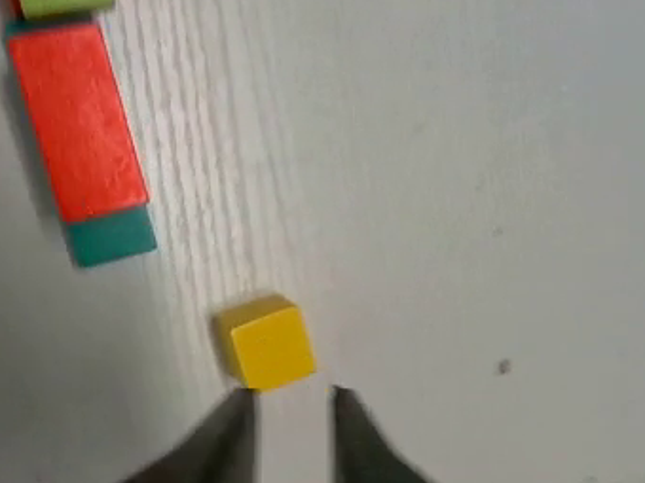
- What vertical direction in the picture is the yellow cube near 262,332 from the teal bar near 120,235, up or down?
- Down.
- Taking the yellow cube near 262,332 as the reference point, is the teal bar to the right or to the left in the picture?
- Left.
